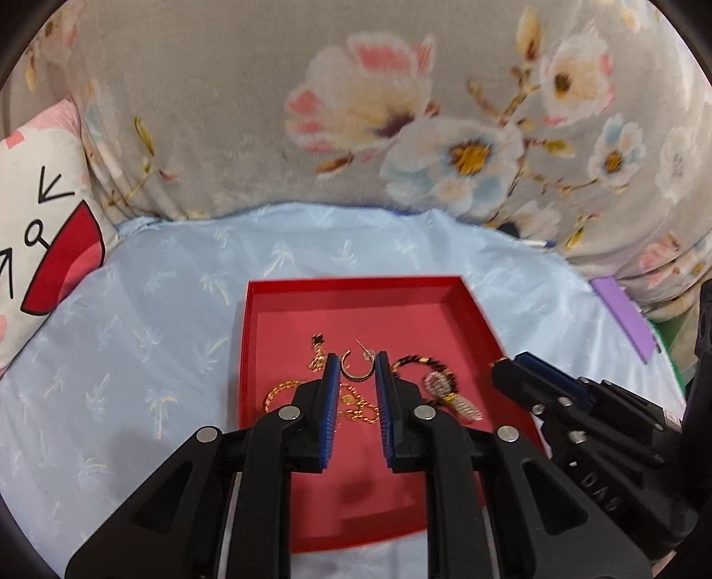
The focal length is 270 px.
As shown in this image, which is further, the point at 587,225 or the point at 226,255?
the point at 587,225

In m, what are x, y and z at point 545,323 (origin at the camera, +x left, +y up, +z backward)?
(-0.275, -0.050, -0.328)

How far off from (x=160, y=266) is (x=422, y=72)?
16.04 inches

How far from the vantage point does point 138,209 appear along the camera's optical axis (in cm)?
35.2

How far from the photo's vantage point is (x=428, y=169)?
363mm

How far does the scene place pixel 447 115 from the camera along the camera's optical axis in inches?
11.37

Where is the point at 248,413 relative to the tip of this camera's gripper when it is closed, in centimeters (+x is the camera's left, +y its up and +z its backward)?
(8.2, -6.0, -5.2)

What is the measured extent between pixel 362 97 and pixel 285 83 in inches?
3.74

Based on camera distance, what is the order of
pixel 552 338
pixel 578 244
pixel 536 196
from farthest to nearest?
pixel 578 244 → pixel 536 196 → pixel 552 338

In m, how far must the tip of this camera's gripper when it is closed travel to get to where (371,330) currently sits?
0.17

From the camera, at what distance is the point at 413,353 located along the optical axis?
281 mm

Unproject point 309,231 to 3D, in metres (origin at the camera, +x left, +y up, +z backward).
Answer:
(0.065, 0.082, -0.378)

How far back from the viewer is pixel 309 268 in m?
0.33

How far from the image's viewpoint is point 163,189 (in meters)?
0.34

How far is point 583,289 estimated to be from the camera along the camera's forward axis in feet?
1.38

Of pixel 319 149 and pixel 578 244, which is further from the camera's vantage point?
pixel 578 244

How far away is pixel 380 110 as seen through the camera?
0.943 ft

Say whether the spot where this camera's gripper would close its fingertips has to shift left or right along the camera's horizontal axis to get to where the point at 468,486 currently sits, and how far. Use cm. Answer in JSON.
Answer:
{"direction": "right", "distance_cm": 2.6}

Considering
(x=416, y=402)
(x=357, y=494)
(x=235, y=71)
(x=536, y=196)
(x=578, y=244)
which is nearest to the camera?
(x=416, y=402)

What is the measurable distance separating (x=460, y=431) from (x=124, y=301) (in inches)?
14.35

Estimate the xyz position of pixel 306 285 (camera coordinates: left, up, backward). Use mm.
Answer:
(50, 4, -276)

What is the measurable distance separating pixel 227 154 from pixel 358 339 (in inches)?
11.83

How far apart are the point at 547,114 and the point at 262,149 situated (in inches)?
16.12

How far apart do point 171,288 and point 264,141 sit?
8.78 inches

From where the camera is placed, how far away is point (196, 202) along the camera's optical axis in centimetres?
36.8

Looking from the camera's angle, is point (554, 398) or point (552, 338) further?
point (552, 338)

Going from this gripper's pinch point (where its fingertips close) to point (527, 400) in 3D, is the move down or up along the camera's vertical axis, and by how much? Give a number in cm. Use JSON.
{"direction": "down", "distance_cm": 1.9}
